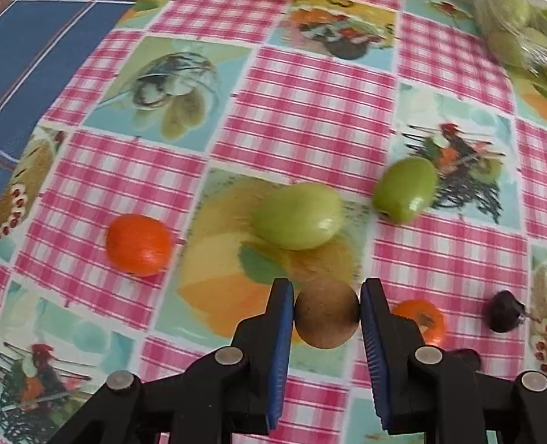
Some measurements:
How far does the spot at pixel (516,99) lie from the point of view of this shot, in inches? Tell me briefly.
In camera coordinates, the spot at pixel (516,99) has a depth of 10.9 inches.
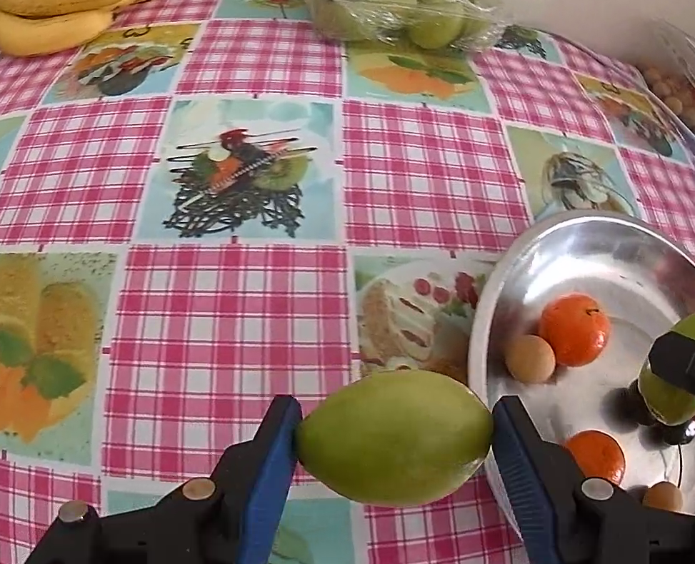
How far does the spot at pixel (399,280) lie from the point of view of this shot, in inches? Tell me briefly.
In camera coordinates, the spot at pixel (399,280) has a depth of 9.3 inches.
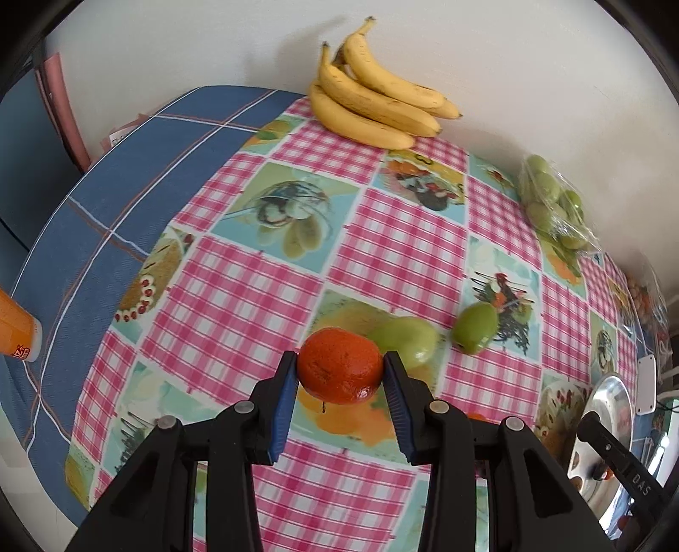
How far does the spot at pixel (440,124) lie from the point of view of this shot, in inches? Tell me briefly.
In camera coordinates, the spot at pixel (440,124) has a depth of 13.3 inches.
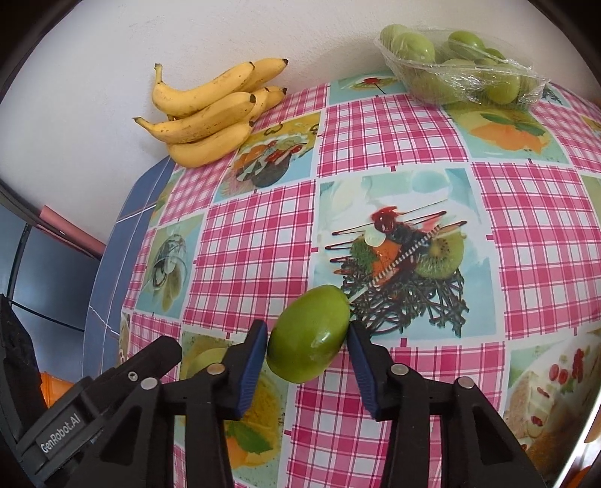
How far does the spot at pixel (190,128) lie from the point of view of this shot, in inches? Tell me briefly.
In camera coordinates, the spot at pixel (190,128) has a depth of 9.4 inches.
